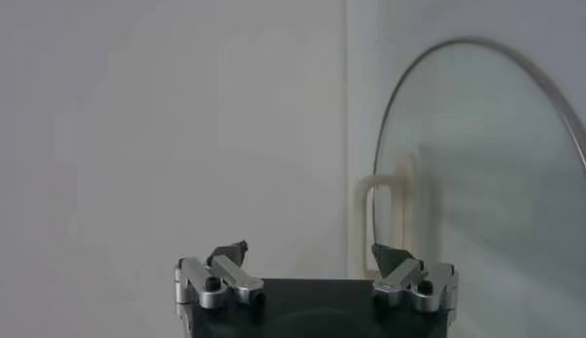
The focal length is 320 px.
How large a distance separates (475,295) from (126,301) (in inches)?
21.74

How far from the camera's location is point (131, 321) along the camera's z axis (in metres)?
0.560

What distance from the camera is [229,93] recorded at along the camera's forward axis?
0.512 meters

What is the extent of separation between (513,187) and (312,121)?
369 mm

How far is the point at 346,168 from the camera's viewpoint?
531 millimetres

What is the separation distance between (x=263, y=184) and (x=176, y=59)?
23.9 cm

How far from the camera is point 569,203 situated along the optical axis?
143mm

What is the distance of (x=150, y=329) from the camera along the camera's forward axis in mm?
563

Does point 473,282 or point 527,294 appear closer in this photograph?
point 527,294

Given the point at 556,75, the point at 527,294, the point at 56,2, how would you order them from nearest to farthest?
the point at 556,75, the point at 527,294, the point at 56,2

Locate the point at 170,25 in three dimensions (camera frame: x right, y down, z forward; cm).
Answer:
(-18.7, -21.8, 49.3)

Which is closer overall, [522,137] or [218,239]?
[522,137]

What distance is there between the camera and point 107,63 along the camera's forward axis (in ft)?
1.613

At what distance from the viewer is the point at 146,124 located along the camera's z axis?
0.513 meters

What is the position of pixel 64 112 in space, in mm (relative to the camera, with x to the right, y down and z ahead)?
(-354, -88, 499)

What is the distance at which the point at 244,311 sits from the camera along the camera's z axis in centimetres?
14.1

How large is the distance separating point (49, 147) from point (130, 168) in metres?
0.126

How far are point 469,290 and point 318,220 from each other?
1.113ft

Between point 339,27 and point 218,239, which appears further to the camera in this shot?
point 218,239

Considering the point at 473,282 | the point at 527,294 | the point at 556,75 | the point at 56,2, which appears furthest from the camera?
the point at 56,2

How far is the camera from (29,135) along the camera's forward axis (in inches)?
19.69

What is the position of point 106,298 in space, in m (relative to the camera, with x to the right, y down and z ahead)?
(-0.320, 0.221, 0.551)

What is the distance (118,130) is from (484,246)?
51.6 cm
